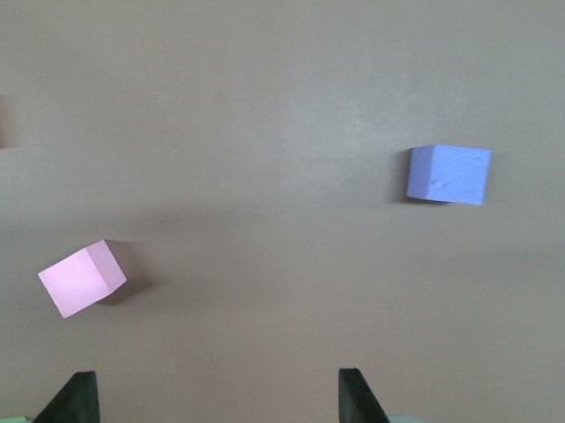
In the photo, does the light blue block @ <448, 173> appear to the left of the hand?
Nope.
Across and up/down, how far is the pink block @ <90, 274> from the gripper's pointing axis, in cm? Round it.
left 16; down 3
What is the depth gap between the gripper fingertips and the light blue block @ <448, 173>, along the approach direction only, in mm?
277
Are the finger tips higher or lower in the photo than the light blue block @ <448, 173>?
Lower.
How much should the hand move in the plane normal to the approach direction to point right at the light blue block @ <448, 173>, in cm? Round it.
right 23; up 8
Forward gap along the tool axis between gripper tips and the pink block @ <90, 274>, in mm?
288
